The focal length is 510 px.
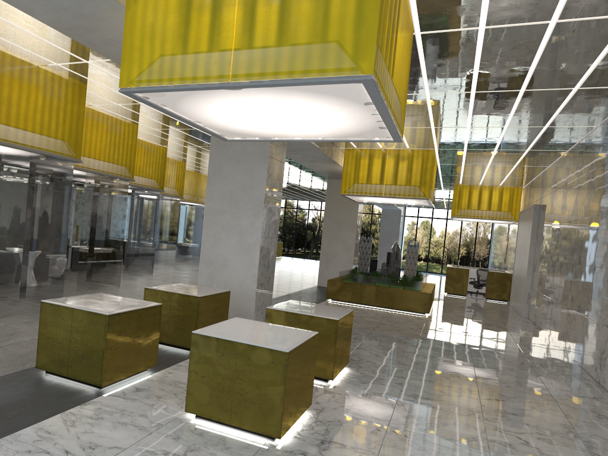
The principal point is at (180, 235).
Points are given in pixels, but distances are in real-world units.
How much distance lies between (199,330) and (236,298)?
245 inches

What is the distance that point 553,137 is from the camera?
14320mm

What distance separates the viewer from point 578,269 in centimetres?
1322

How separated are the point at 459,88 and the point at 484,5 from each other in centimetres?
400

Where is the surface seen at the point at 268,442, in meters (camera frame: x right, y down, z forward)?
(1.04, 2.49, 6.10)

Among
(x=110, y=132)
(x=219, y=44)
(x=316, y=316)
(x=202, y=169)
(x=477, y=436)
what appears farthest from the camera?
(x=202, y=169)

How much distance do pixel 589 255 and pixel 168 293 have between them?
10.4m

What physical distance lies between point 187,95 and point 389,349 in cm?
864

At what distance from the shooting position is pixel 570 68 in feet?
29.5

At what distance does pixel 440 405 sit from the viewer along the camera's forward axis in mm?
8106

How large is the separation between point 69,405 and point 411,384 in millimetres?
6208

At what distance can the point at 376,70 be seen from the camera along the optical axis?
516 centimetres

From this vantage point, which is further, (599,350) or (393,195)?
(393,195)

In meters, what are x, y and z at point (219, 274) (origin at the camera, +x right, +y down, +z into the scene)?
(0.98, 0.98, 12.99)

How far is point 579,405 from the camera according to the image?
882 centimetres

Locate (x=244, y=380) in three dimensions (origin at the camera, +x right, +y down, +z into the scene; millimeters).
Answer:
(770, 1778, 6205)

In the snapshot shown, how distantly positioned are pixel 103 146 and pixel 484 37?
11.3 meters

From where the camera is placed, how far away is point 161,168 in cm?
2305

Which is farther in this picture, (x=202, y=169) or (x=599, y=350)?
(x=202, y=169)

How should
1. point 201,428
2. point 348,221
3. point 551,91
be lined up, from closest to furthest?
point 201,428
point 551,91
point 348,221

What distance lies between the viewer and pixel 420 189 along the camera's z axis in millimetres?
17959

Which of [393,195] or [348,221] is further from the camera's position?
[348,221]

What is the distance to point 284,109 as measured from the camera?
6.67 m
